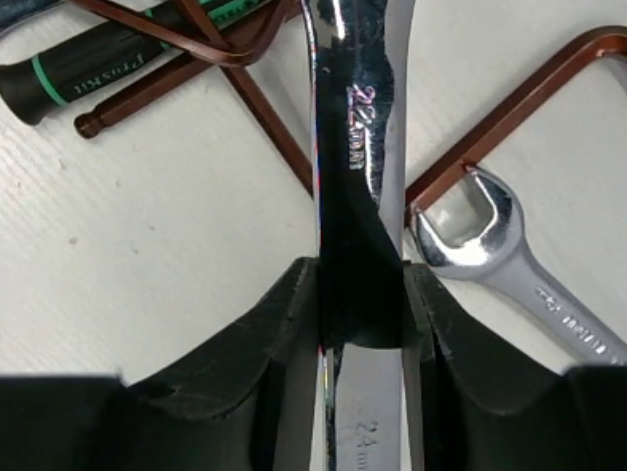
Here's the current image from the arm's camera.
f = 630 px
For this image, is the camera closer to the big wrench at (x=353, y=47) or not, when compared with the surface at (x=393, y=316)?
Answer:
Yes
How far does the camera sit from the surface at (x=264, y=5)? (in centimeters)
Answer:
18.5
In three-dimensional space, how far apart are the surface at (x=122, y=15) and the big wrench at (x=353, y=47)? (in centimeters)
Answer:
9.3
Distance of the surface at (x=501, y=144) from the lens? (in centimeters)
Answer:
21.0
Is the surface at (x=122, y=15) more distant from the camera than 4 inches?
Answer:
Yes
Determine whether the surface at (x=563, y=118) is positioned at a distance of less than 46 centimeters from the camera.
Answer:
Yes
